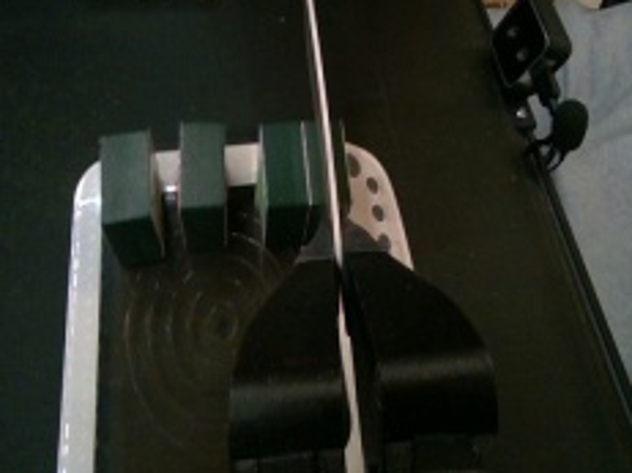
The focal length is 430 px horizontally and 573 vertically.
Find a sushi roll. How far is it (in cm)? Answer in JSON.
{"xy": [206, 195], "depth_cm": 19.7}
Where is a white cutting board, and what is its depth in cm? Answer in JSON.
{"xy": [143, 381], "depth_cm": 19.7}
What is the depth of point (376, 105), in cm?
32.0
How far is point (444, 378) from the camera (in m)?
0.071
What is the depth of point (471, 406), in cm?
7.0
